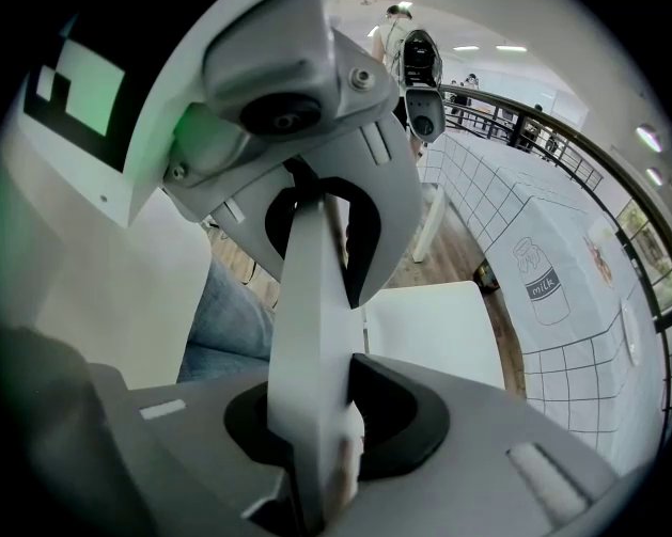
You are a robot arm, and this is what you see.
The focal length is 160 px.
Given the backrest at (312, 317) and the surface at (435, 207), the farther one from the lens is the surface at (435, 207).
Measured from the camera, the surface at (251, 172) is 6.9 cm away.
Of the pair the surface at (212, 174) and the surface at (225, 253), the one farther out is the surface at (225, 253).
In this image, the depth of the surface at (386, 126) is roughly 5.6 cm.
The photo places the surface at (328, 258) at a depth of 6.8 cm.
